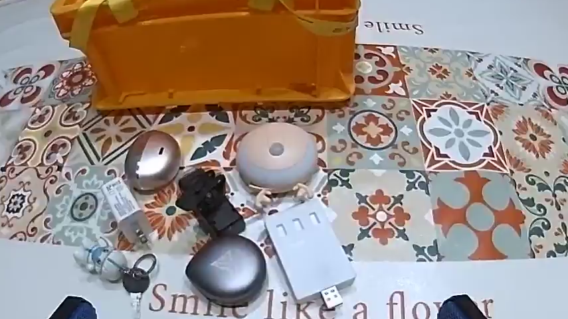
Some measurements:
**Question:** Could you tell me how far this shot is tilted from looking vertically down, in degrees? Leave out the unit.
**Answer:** 39

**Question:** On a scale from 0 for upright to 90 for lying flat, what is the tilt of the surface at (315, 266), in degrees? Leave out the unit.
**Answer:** 90

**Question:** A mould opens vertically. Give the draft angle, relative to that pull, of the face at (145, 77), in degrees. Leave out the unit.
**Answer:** 6

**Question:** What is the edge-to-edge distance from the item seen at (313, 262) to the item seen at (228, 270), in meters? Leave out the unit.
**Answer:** 0.013

